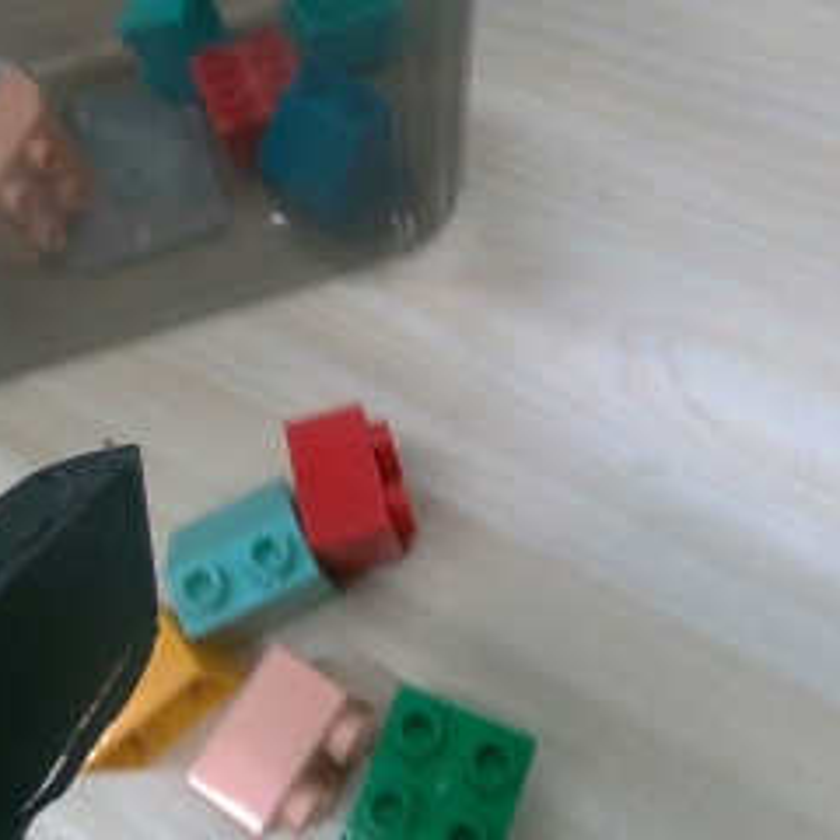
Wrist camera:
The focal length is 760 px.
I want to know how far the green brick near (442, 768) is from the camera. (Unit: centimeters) 15.8
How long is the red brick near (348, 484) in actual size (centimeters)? 3.9
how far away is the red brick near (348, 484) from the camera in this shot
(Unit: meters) 0.173
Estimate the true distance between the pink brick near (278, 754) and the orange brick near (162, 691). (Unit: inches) 1.1
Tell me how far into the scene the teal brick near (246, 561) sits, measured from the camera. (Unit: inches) 6.6
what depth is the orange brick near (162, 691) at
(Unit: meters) 0.158
